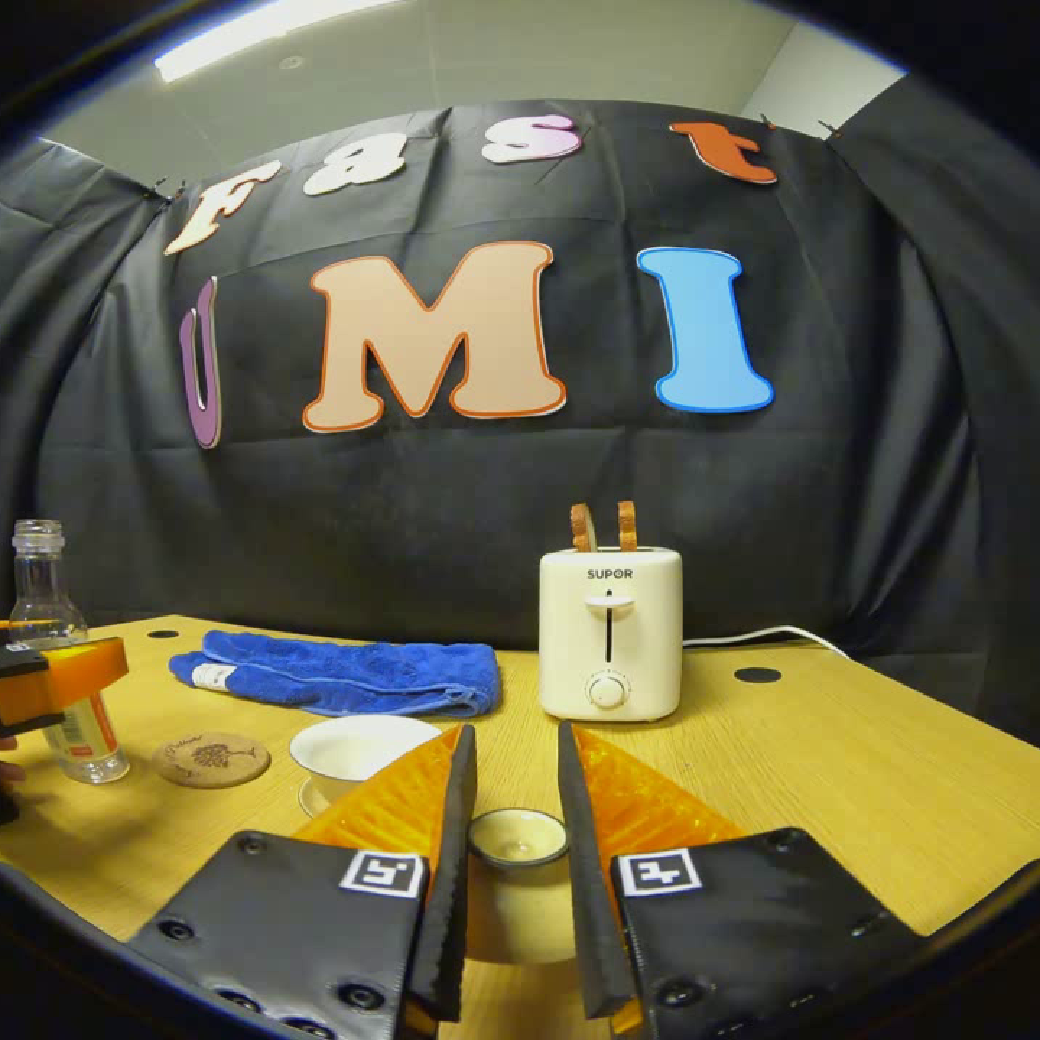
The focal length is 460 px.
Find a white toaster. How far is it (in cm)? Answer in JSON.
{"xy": [608, 590], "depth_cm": 37.4}
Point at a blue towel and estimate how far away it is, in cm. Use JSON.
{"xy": [319, 676], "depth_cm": 43.8}
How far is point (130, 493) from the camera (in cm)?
69.1
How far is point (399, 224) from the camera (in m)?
0.599
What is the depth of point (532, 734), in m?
0.371
